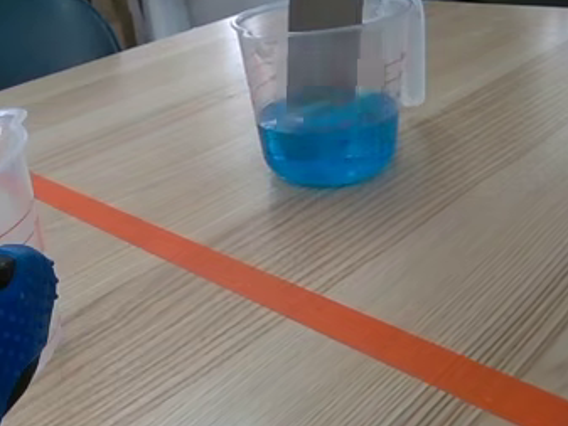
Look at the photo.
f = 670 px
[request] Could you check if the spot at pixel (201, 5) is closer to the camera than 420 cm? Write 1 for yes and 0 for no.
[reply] 1
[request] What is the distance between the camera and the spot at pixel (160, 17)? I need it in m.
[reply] The distance from the camera to the spot at pixel (160, 17) is 2.512 m.
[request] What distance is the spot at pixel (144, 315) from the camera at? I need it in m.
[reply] The spot at pixel (144, 315) lies at roughly 0.277 m from the camera.
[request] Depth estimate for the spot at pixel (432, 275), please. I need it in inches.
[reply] The z-distance from the camera to the spot at pixel (432, 275) is 11.3 in.
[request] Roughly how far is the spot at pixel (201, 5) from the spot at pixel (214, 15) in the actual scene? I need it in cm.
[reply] The spot at pixel (214, 15) lies at a distance from the spot at pixel (201, 5) of about 6.3 cm.
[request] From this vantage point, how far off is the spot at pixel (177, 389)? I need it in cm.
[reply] In this image, the depth of the spot at pixel (177, 389) is roughly 23.3 cm.
